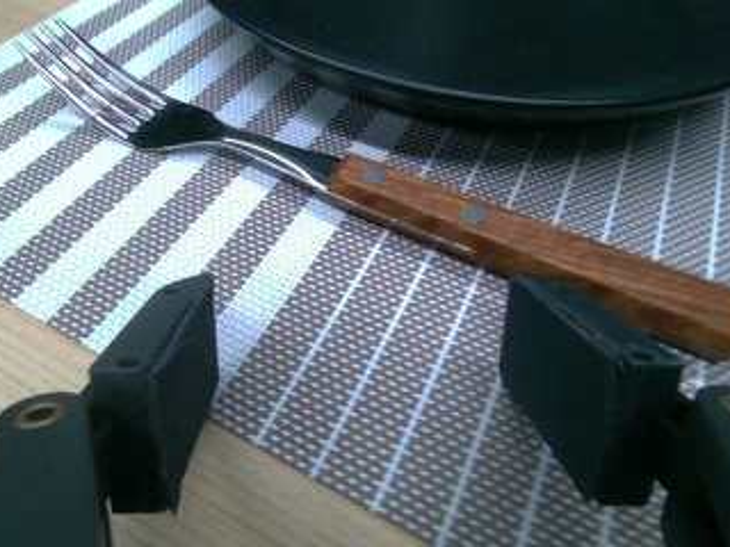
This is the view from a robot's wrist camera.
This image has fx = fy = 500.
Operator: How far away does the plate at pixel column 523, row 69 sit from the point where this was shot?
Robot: Approximately 171 millimetres.
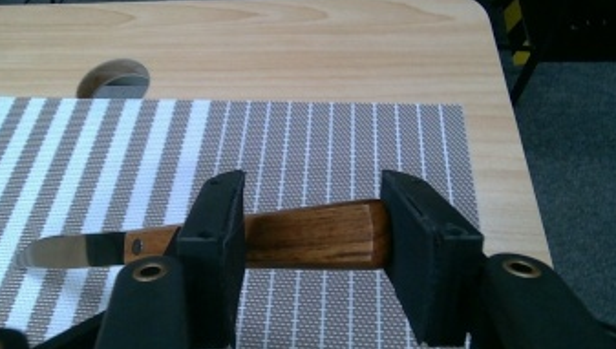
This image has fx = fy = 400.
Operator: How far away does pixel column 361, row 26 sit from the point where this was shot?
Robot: Approximately 278 millimetres.
